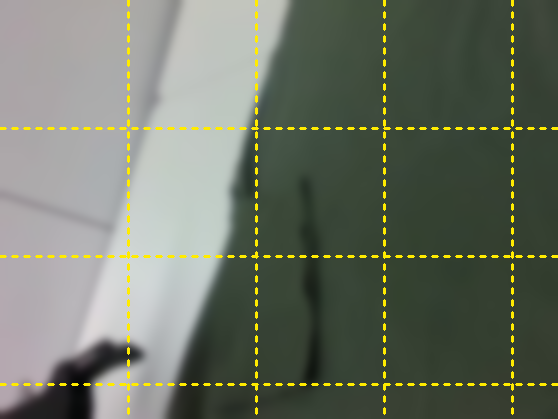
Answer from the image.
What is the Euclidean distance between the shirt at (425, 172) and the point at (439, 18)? 12 centimetres.
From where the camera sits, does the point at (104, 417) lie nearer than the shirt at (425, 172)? No.
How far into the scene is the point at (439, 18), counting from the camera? 43 centimetres.
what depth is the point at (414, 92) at 43 centimetres.
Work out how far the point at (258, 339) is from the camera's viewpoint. 48 centimetres.
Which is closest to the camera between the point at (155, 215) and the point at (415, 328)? The point at (415, 328).
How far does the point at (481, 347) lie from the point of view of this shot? 32 centimetres.
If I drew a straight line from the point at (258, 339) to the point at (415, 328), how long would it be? 16 centimetres.
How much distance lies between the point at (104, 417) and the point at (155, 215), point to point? 25 centimetres.
